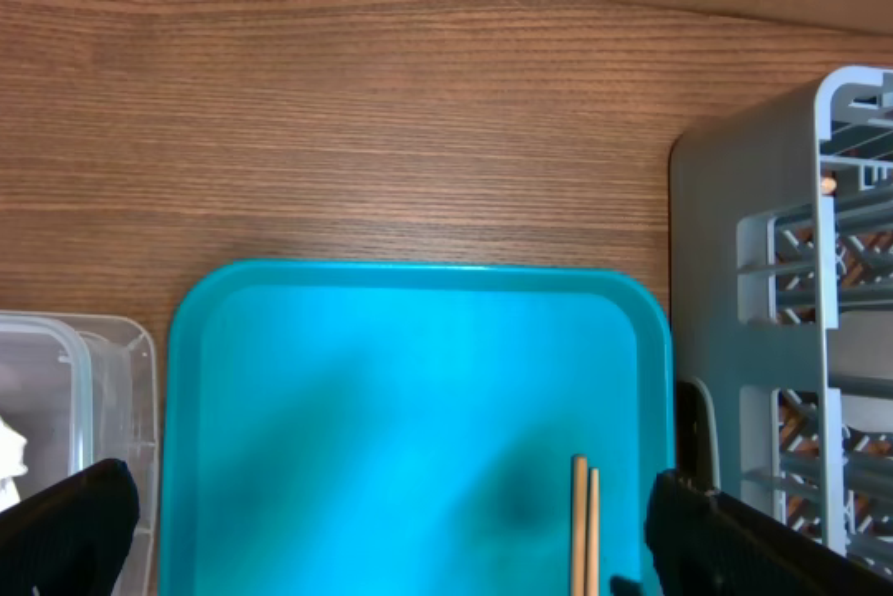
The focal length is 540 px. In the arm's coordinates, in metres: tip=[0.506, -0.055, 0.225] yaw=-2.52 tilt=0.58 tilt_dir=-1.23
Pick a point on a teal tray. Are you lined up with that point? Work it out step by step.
Teal tray: pixel (394, 391)
Where the gripper would land: (322, 392)
Gap right in the image ≈ 0.042 m
Gap up in the image ≈ 0.001 m
Image right, in the arm's axes = (cos(yaw), sin(yaw)) = (cos(-2.52), sin(-2.52)) = (-0.813, -0.582)
Image up, in the arm's axes = (-sin(yaw), cos(yaw)) = (0.582, -0.813)
Move = gap right × image right + gap up × image up = 0.042 × (-0.813, -0.582) + 0.001 × (0.582, -0.813) = (-0.034, -0.025) m
Target = tip + move = (0.506, -0.055) + (-0.034, -0.025) = (0.472, -0.080) m
Distance to move = √((-0.034)² + (-0.025)²) = 0.042 m
Lined up (within 0.02 m)? 0.042 ≥ 0.02, so no
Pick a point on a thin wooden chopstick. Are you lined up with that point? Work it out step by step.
Thin wooden chopstick: pixel (577, 570)
Where the gripper would land: (322, 392)
Gap right in the image ≈ 0.156 m
Gap up in the image ≈ -0.108 m
Image right, in the arm's axes = (cos(yaw), sin(yaw)) = (cos(-2.52), sin(-2.52)) = (-0.813, -0.582)
Image up, in the arm's axes = (-sin(yaw), cos(yaw)) = (0.582, -0.813)
Move = gap right × image right + gap up × image up = 0.156 × (-0.813, -0.582) + (-0.108) × (0.582, -0.813) = (-0.190, -0.003) m
Target = tip + move = (0.506, -0.055) + (-0.190, -0.003) = (0.316, -0.058) m
Distance to move = √((-0.190)² + (-0.003)²) = 0.190 m
Lined up (within 0.02 m)? 0.190 ≥ 0.02, so no
